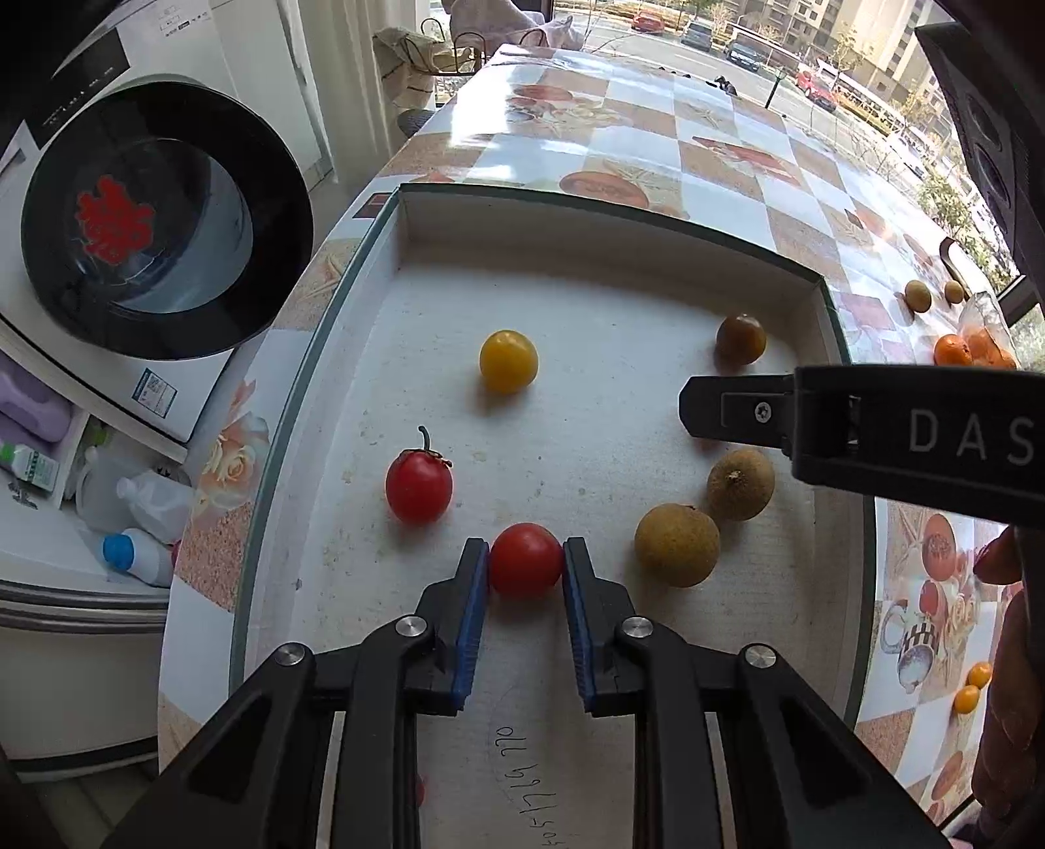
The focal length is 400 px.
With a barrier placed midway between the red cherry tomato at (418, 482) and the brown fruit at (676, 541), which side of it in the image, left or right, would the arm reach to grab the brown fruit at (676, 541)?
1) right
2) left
1

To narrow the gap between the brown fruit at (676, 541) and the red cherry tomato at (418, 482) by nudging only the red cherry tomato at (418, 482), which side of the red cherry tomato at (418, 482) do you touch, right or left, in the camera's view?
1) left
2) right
1

